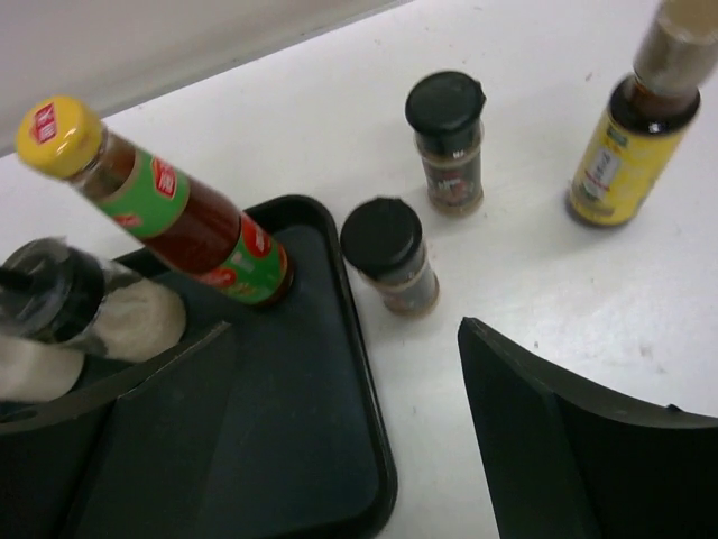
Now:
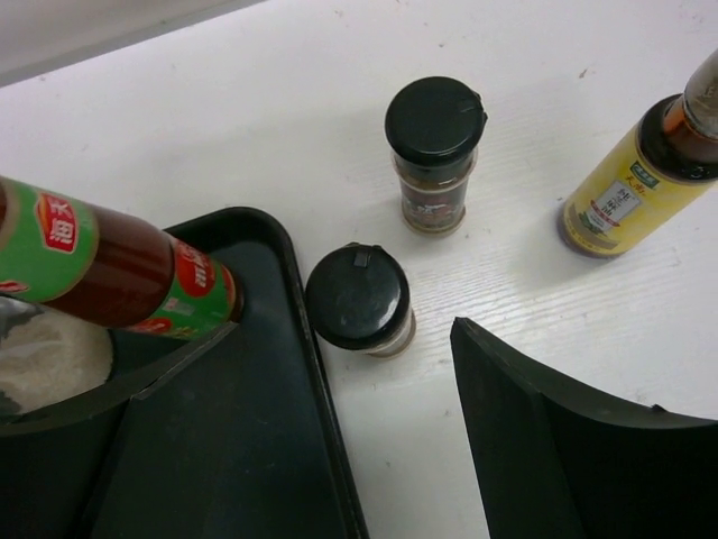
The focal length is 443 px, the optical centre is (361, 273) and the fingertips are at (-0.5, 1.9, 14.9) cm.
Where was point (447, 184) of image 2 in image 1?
[459, 158]
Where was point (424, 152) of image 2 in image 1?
[435, 126]
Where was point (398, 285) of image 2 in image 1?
[413, 227]
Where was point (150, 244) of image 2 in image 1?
[224, 209]
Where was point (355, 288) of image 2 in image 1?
[379, 229]
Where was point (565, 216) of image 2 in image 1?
[570, 192]
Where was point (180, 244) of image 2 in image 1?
[246, 216]
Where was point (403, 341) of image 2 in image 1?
[427, 301]
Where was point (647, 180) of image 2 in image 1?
[620, 140]
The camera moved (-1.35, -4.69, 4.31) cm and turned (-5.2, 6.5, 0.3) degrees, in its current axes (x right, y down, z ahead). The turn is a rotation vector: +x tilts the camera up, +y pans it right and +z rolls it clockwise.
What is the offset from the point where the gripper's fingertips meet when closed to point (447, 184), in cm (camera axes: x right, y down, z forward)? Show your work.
In image 1: (459, 158)
Lens distortion: small
Corrected for the turn = (459, 158) rotated by (5.2, -6.5, -0.3) degrees = (409, 116)
Parallax in y = 116 - 184 = -68 px
Pixels from centre = 116 - 273 = -157 px
Depth = (focal length × move down - pixels from centre × move ahead) / parallax = (443 × (-4.69) - (-157) × 4.31) / (-68) = (-2077.67 - (-676.67)) / (-68) = -1401 / (-68) = 20.6 cm
Right of the camera = (x - centre x) × depth / focal length = (447 - 361) × 20.6 / 443 = 4.0 cm
Down from the camera = (y - centre y) × depth / focal length = (184 - 273) × 20.6 / 443 = -4.1 cm
From the fingertips = (right, down, depth) - fingertips = (4.0, -4.1, 20.6) - (-0.5, 1.9, 14.9) = (4.5, -6.0, 5.7) cm
Is that point where the fingertips would close? no
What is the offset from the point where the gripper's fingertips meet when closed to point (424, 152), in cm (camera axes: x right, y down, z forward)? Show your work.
In image 1: (435, 126)
Lens distortion: small
Corrected for the turn = (435, 126) rotated by (5.2, -6.5, -0.3) degrees = (385, 82)
Parallax in y = 82 - 152 = -70 px
Pixels from centre = 82 - 273 = -191 px
Depth = (focal length × move down - pixels from centre × move ahead) / parallax = (443 × (-4.69) - (-191) × 4.31) / (-70) = (-2077.67 - (-823.21)) / (-70) = -1254.46 / (-70) = 17.9 cm
Right of the camera = (x - centre x) × depth / focal length = (424 - 361) × 17.9 / 443 = 2.5 cm
Down from the camera = (y - centre y) × depth / focal length = (152 - 273) × 17.9 / 443 = -4.9 cm
From the fingertips = (right, down, depth) - fingertips = (2.5, -4.9, 17.9) - (-0.5, 1.9, 14.9) = (3.0, -6.8, 3.0) cm
Is that point where the fingertips would close? no
